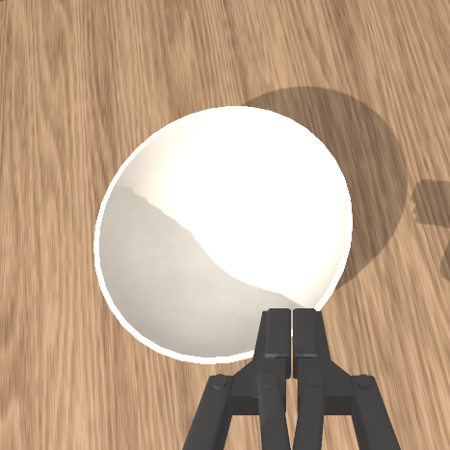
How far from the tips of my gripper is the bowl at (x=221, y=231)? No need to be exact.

~6 in.

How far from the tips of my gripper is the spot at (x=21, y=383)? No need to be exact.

~9 in.

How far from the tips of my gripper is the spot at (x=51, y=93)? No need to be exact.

~13 in.

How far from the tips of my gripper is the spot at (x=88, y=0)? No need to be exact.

~15 in.

